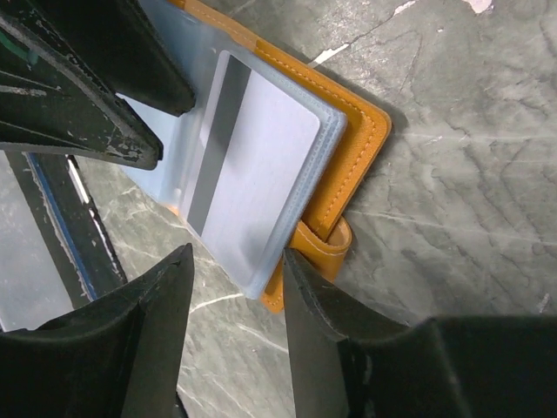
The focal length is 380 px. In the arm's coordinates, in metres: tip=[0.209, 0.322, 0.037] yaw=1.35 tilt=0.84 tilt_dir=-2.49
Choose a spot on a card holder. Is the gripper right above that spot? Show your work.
Card holder: pixel (321, 239)
Where the gripper would land: (253, 245)
Error right in the picture ≈ 0.029 m
Error up in the picture ≈ 0.009 m
Picture right, in the arm's axes = (cos(yaw), sin(yaw)) = (cos(1.35), sin(1.35)) = (0.219, 0.976)
Picture up, in the arm's axes = (-sin(yaw), cos(yaw)) = (-0.976, 0.219)
Move = error right × picture right + error up × picture up = 0.029 × (0.219, 0.976) + 0.009 × (-0.976, 0.219) = (-0.002, 0.030) m
Goal = tip + move = (0.209, 0.322) + (-0.002, 0.030) = (0.207, 0.352) m
Distance to move = √((-0.002)² + 0.030²) = 0.030 m
Lined up (within 0.02 m)? 0.030 ≥ 0.02, so no
